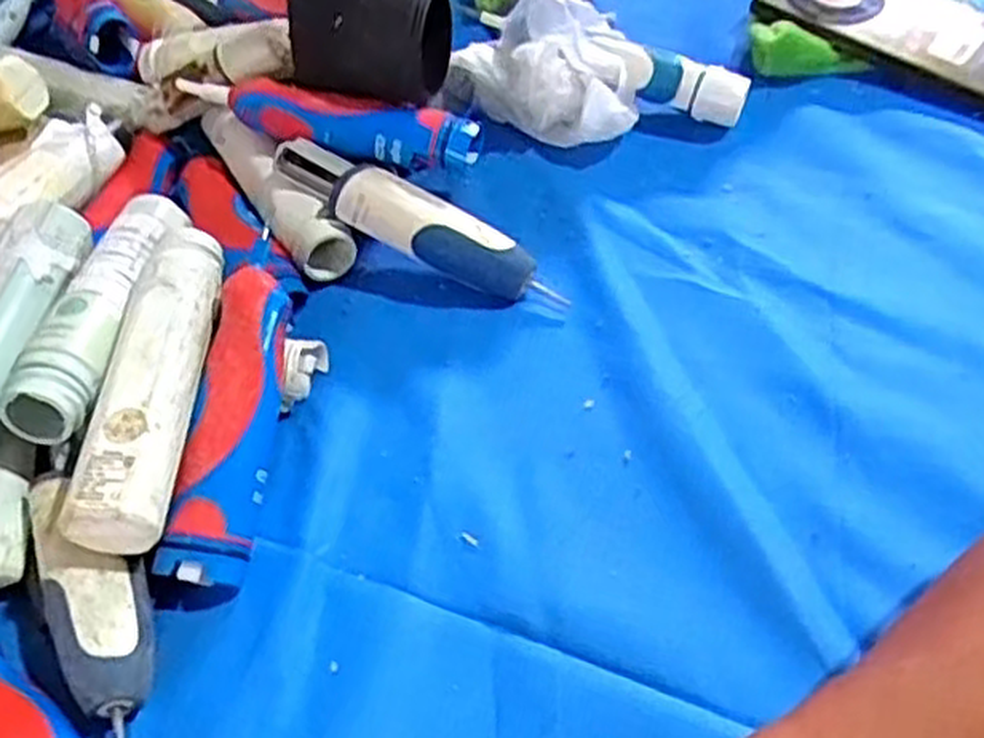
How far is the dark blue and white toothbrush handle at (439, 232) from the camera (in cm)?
44.2
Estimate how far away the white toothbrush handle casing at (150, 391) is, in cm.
37.5
